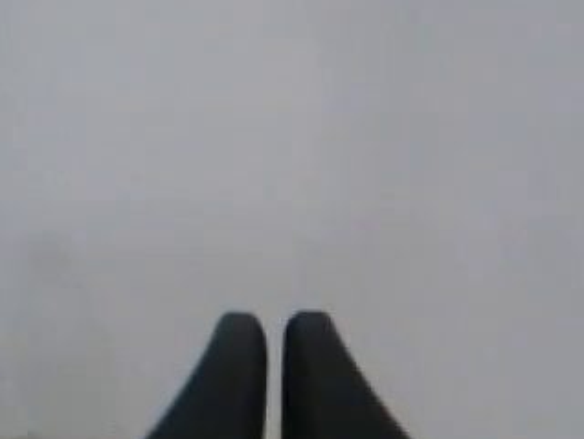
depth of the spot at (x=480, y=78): Roughly 53.3 cm
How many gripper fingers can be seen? Two gripper fingers can be seen.
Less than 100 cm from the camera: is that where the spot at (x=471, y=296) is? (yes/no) Yes
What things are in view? Only the dark fingers of the gripper and a plain grey background are in view.
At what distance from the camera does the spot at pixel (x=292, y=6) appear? Roughly 50.7 cm
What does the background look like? A plain, blurry pale grey surface
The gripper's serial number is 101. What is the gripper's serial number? The gripper's serial number is 101.
